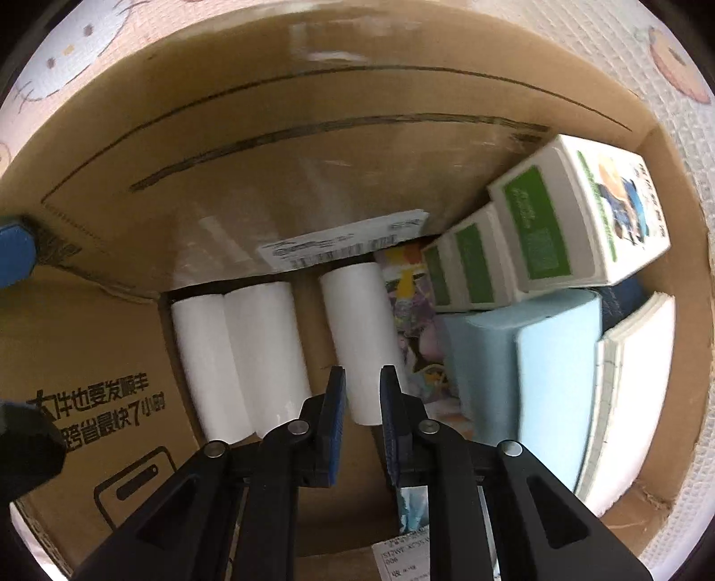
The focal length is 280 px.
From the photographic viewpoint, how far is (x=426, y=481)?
6.2 centimetres

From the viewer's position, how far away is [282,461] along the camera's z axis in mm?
64

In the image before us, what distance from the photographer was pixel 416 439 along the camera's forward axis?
7.1cm

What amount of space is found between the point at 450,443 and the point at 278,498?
4.8 cm

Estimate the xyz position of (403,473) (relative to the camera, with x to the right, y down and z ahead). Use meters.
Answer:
(0.013, 0.047, 0.064)

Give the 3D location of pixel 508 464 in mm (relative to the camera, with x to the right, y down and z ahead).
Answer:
(41, 44, 56)

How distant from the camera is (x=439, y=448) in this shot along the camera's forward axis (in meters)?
0.065

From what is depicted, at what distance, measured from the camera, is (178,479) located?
53 mm

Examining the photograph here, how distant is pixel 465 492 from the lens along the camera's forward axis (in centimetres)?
4.9

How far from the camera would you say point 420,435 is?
7.0 cm

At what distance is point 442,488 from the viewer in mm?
51

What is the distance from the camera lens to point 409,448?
6.8cm

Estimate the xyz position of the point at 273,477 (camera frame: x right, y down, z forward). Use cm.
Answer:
(-2.1, 4.5, 5.8)
